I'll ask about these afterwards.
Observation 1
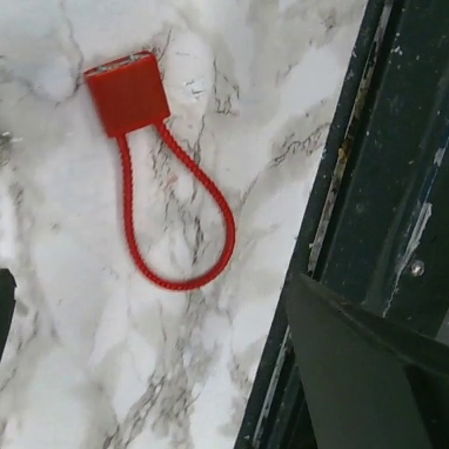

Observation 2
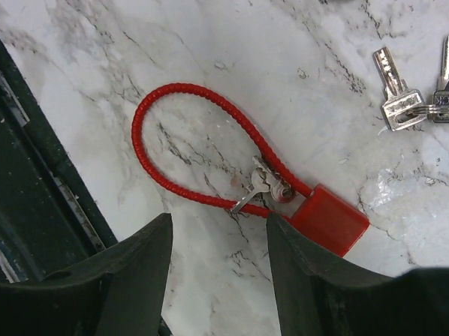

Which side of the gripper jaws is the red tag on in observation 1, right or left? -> left
